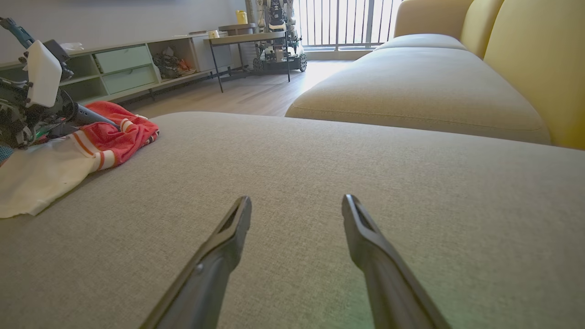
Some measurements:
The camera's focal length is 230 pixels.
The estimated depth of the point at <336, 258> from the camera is 0.128 m.
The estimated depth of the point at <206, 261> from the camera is 0.073 m.
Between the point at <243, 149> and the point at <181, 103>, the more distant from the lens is the point at <181, 103>.
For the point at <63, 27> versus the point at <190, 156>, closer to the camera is the point at <190, 156>.
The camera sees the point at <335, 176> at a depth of 0.193 m.
